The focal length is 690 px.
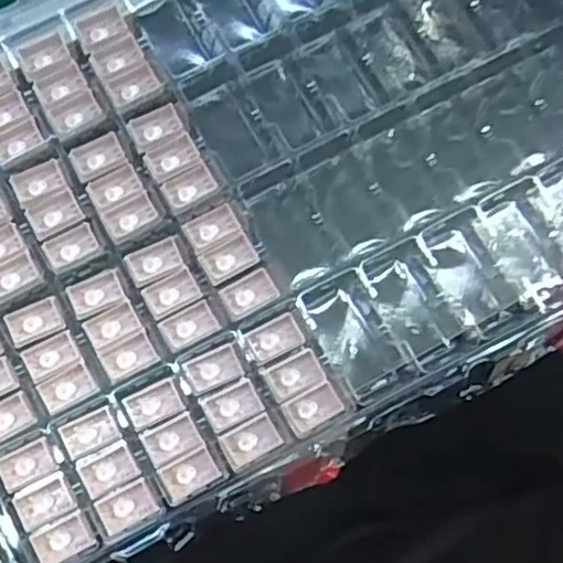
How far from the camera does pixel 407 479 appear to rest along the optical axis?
54.4 cm

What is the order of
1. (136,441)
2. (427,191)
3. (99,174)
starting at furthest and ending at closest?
(427,191) → (99,174) → (136,441)

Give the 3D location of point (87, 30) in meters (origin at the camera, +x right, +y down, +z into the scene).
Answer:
(-0.133, -0.169, 0.465)

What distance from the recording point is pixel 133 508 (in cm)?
39.1

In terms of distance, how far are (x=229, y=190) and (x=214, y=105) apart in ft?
0.256

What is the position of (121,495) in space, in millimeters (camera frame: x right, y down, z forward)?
(-95, 127, 388)

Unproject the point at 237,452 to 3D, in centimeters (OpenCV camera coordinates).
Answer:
(-2.7, 10.4, 41.1)

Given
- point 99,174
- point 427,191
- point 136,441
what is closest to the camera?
point 136,441

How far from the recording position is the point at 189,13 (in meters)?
0.485

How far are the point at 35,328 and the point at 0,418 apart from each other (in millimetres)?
60

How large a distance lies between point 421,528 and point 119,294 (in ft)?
0.869

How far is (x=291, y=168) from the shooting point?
0.462 metres

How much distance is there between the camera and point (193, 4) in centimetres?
48.2

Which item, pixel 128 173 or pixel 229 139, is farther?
pixel 229 139

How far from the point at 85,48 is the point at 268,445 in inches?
11.22

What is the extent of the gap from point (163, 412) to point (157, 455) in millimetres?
26

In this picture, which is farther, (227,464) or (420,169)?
(420,169)

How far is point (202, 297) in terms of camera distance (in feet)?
1.405

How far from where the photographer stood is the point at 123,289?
418 millimetres

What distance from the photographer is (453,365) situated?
17.63 inches

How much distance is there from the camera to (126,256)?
1.402 feet

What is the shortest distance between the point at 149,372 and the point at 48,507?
0.101 meters
